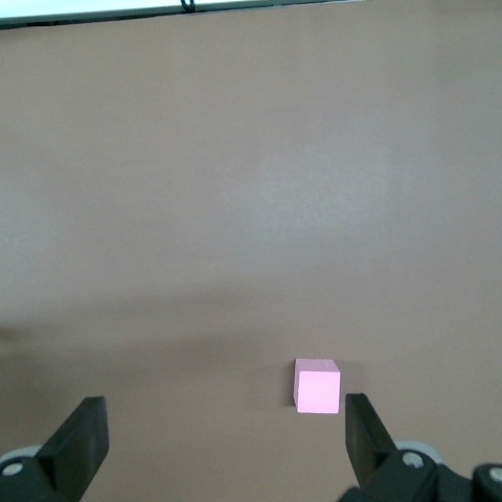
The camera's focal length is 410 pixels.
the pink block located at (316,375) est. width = 65 millimeters.
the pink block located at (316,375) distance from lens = 583 millimeters.
